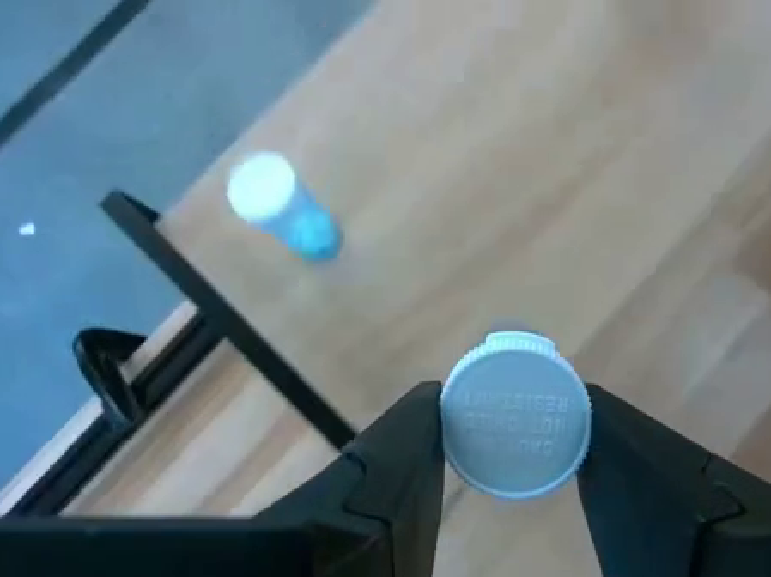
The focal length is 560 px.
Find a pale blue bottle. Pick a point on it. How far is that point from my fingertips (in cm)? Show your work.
Where the fingertips would meet: at (519, 411), depth ≈ 11.0 cm
Pale blue bottle: at (270, 198), depth ≈ 20.3 cm
Ahead = object depth − fingertip depth = 20.3 − 11.0 = 9.3 cm
Right of the fingertips ≈ -8.2 cm
Down from the fingertips ≈ -6.1 cm
Distance = √(ahead² + right² + down²) = √(9.3² + (-8.2)² + (-6.1)²) = 13.8 cm
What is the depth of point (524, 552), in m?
0.368
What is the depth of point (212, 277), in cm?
26.7
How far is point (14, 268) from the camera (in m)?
1.350
